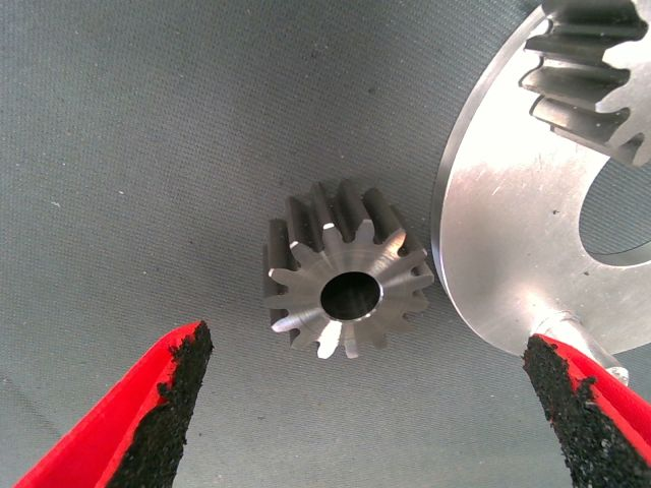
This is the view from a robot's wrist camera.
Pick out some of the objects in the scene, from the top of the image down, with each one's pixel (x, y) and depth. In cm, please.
metal gear: [591, 79], 7.7 cm
round metal plate: [510, 194], 10.9 cm
metal gear: [346, 269], 9.4 cm

